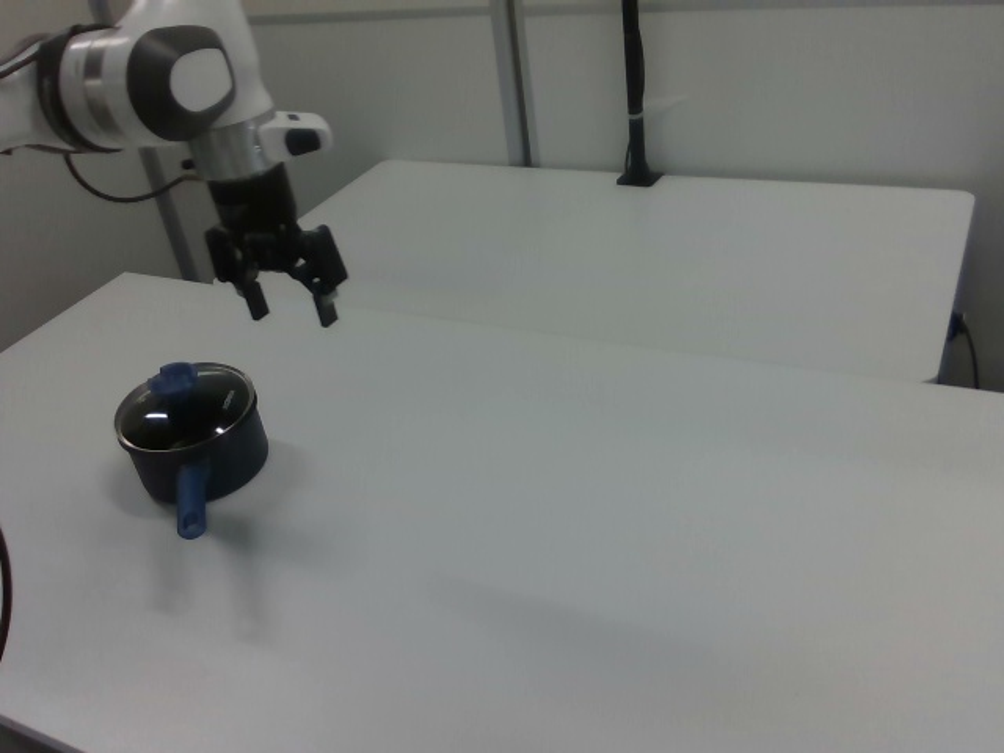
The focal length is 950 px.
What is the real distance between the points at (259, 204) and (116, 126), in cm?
15.8
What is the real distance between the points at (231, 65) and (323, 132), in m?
0.102
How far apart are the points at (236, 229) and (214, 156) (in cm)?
7.6
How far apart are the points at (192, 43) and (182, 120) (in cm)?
6.3
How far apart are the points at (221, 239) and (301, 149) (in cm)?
14.7
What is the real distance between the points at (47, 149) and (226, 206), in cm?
15.7
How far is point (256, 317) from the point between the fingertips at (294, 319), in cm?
4.4
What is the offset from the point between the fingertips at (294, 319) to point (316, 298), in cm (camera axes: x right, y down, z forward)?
3.2, -1.7, -4.7
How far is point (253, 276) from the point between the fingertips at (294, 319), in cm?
6.3
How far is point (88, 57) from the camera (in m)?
0.756
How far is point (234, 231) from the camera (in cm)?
91.1
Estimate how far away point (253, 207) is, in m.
0.895
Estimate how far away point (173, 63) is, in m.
0.752
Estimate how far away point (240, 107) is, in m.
0.850
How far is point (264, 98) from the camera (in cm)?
87.2
